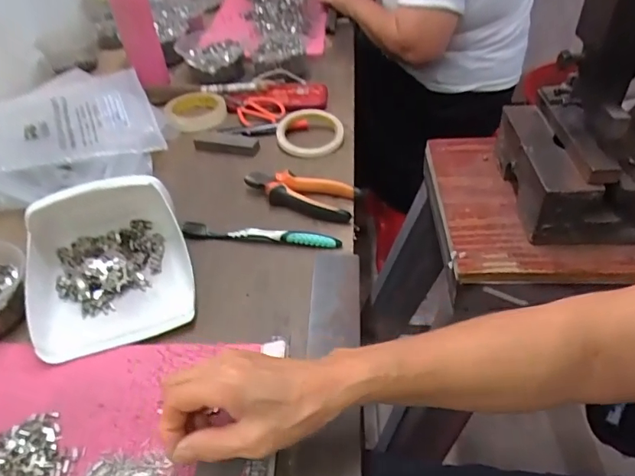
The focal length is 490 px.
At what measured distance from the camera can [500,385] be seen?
0.36 meters

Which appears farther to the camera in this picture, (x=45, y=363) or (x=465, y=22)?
(x=465, y=22)

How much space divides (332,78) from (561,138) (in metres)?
0.49

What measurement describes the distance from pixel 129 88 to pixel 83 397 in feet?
1.79

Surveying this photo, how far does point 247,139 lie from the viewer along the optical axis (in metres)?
0.74

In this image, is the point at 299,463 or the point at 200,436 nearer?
the point at 200,436

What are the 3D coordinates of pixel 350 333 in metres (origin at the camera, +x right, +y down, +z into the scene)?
(0.031, 0.090, 0.460)

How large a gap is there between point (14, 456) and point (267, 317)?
22.8cm

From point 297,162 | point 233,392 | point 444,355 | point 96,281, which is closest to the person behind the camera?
point 233,392

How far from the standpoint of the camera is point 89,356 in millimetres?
443

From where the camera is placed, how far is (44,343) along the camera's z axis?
1.448ft

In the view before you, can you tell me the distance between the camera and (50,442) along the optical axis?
37.9 cm

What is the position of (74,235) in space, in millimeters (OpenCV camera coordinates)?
(-278, -3, 556)

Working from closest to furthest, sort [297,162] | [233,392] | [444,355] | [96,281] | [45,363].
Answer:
[233,392]
[444,355]
[45,363]
[96,281]
[297,162]

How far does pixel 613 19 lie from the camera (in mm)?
487

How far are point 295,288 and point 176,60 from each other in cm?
60.0

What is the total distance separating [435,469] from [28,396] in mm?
391

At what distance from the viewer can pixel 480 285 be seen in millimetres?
569

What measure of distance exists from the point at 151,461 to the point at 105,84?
65.3 cm

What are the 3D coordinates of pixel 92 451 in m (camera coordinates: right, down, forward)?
(-0.174, 0.165, 0.376)

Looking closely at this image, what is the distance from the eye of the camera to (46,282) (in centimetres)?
50.2

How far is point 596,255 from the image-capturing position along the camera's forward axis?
56.6 cm
